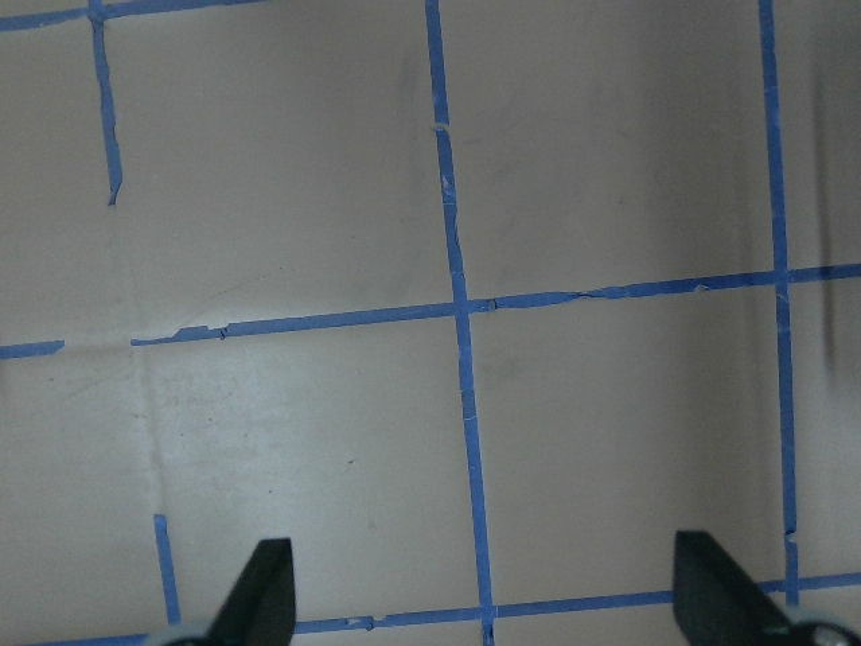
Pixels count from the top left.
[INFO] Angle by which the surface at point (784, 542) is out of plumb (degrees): 90°
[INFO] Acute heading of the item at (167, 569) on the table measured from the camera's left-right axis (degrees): 84°
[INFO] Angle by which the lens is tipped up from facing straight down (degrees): 5°
